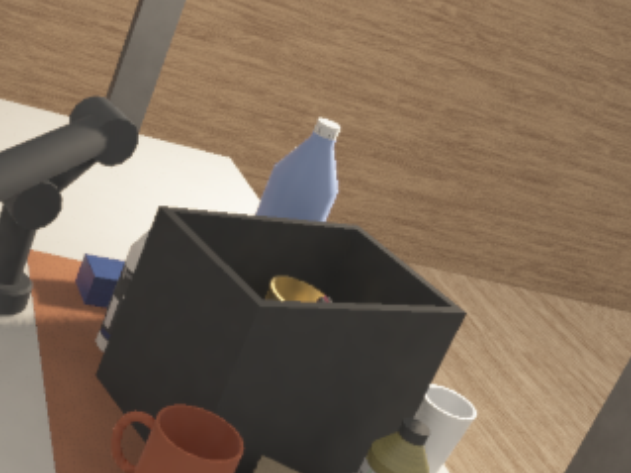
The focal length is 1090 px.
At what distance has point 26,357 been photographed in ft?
3.926

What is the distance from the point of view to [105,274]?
1365 mm

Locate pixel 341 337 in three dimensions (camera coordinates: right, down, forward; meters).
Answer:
(0.025, 0.103, 1.113)

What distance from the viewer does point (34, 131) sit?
1.861 m

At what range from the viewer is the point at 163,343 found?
112.7 cm

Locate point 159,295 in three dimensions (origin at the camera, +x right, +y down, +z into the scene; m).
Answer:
(-0.165, 0.063, 1.138)

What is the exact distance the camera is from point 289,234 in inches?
50.09

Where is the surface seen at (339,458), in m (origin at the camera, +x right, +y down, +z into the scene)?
(0.025, 0.247, 1.222)

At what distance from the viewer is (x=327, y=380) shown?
1137mm

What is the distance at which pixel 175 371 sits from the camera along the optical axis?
3.637 feet

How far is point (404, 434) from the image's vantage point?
1111 millimetres

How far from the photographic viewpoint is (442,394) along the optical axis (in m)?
1.314
